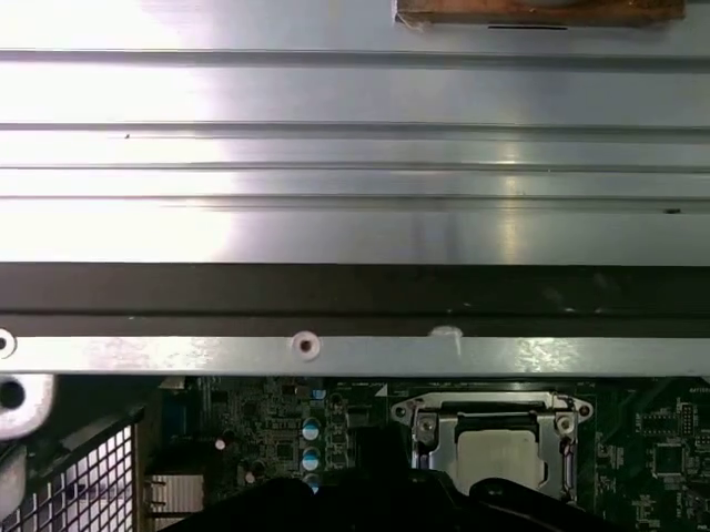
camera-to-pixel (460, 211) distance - 25.3 cm
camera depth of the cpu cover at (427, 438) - 21.7 cm
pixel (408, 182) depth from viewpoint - 25.0 cm
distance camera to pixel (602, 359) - 7.2 cm
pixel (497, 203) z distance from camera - 25.3 cm
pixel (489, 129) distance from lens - 24.6 cm
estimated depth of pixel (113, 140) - 24.5 cm
